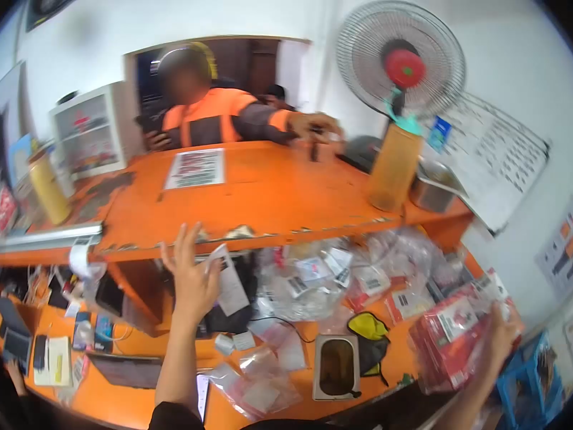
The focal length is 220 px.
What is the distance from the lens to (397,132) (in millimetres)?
375

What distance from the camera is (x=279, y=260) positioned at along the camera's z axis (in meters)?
0.565

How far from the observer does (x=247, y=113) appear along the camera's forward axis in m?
0.719

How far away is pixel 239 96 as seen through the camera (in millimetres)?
739

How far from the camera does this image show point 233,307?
1.339ft

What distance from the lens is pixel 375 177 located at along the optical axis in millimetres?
470

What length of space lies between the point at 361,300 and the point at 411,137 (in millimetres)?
504

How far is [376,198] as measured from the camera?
0.487 metres

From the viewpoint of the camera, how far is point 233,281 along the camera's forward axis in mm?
383

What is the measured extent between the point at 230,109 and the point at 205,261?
0.662m

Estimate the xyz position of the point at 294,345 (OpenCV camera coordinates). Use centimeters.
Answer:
(2.5, 38.3, 56.9)

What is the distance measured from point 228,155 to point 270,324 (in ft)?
1.720

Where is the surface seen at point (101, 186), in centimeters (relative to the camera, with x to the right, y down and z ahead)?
(-52.5, -8.7, 45.8)

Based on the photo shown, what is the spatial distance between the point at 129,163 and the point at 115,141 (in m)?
0.093

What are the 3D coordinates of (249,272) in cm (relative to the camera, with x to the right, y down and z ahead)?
(-11.1, 17.4, 65.0)

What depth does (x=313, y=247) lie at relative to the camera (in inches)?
23.28

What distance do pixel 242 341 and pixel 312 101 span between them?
2.621 feet

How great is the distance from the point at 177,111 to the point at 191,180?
49.3 centimetres
